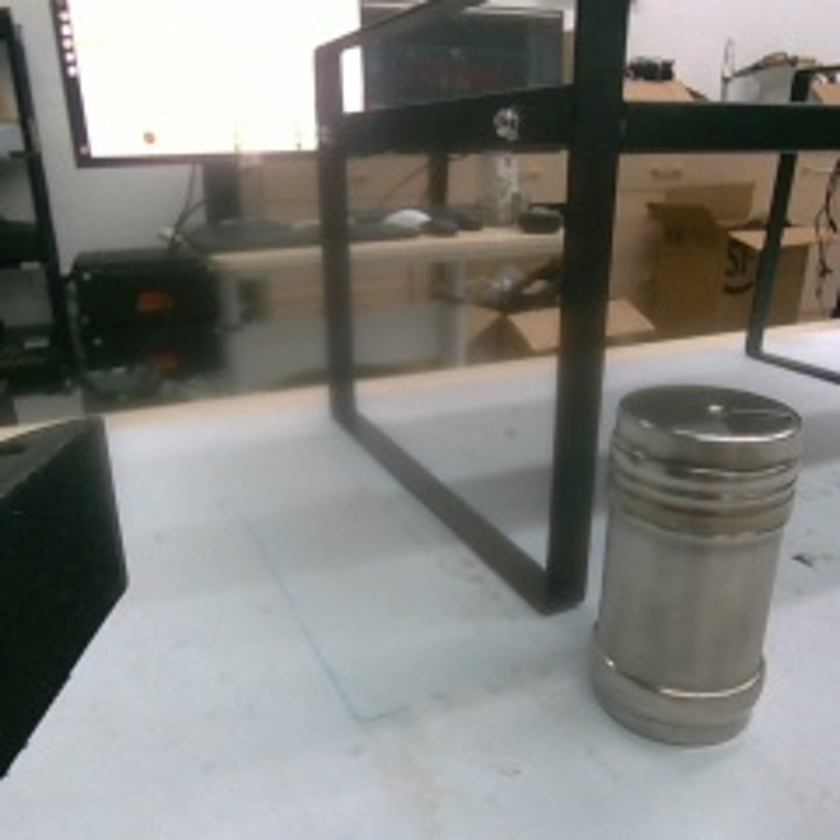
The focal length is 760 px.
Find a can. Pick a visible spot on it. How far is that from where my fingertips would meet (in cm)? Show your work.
Where the fingertips would meet: at (471, 471), depth ~ 11.4 cm
Can: at (694, 565), depth ~ 16.7 cm
Forward = object depth - fingertip depth = 16.7 - 11.4 = 5.3 cm
Right of the fingertips ~ 5.4 cm
Down from the fingertips ~ 2.4 cm
Distance = sqrt(forward**2 + right**2 + down**2) = sqrt(5.3**2 + 5.4**2 + 2.4**2) = 7.9 cm
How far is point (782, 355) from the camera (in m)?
0.521
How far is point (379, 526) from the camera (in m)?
0.293
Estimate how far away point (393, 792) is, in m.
0.171
